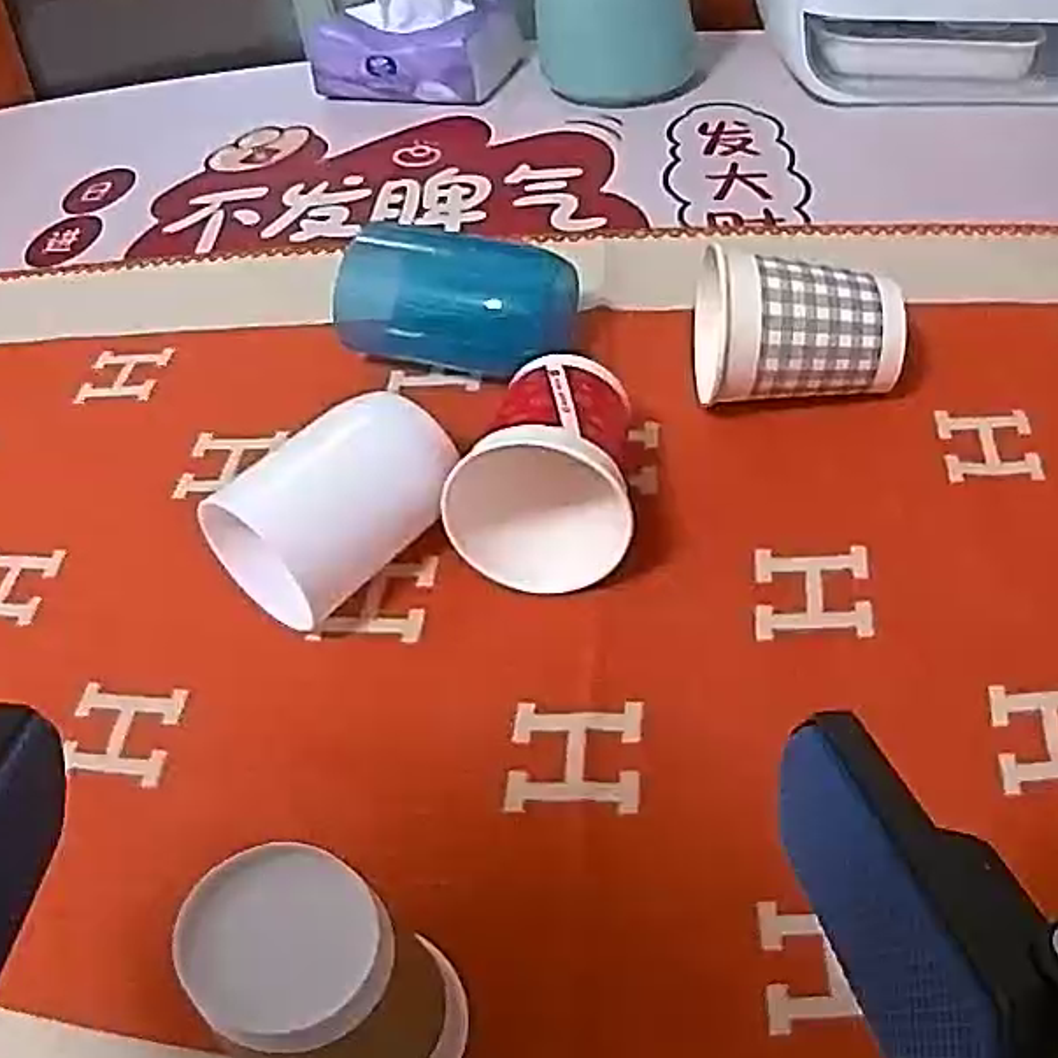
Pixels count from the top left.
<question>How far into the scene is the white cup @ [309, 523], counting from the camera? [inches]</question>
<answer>16.1 inches</answer>
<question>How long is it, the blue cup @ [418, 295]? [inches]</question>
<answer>4.6 inches</answer>
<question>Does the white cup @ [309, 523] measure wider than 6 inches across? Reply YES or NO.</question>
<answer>NO</answer>
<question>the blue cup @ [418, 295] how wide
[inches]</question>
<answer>2.6 inches</answer>
